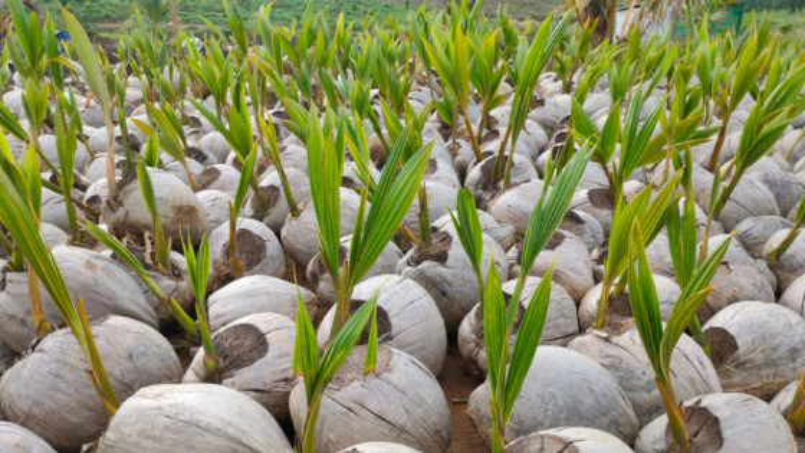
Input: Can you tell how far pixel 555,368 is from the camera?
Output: From where the picture was taken, pixel 555,368 is about 1.037 metres away.
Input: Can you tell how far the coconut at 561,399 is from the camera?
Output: From where the picture was taken, the coconut at 561,399 is about 1.015 metres away.
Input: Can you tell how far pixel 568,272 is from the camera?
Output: From where the picture was taken, pixel 568,272 is about 1.376 metres away.
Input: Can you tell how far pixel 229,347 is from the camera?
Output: From where the picture was taken, pixel 229,347 is about 1.137 metres away.
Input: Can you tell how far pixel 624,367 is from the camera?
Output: From where the picture was taken, pixel 624,367 is about 1.093 metres away.
